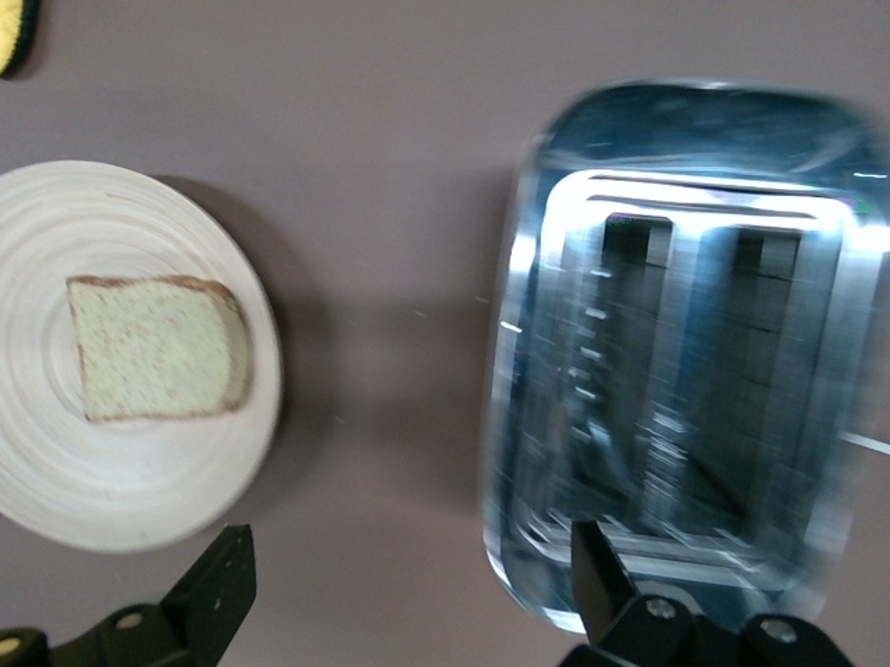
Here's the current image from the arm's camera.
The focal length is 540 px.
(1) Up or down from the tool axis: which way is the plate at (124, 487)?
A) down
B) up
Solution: A
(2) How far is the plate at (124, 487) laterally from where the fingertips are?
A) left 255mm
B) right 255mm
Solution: A
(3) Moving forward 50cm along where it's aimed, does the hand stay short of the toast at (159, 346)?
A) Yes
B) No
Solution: B
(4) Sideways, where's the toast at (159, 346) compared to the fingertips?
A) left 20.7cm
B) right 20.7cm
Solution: A
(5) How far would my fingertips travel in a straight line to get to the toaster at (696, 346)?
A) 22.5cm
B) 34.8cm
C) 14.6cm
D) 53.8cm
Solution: C
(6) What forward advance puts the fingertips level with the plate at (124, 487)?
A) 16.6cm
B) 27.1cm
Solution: B
